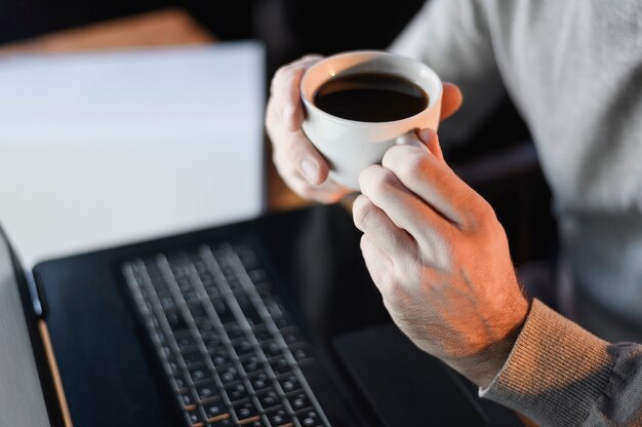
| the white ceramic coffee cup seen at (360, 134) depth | 73.2 centimetres |
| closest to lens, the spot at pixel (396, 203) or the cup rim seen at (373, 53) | The spot at pixel (396, 203) |
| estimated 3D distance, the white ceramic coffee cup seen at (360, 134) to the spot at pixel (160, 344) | 22.7 centimetres |
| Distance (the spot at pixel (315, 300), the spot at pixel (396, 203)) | 21.3 centimetres |
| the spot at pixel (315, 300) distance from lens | 89.2 centimetres |
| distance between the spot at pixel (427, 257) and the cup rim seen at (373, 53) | 16.6 centimetres |
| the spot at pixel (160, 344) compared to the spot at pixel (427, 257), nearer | The spot at pixel (427, 257) |
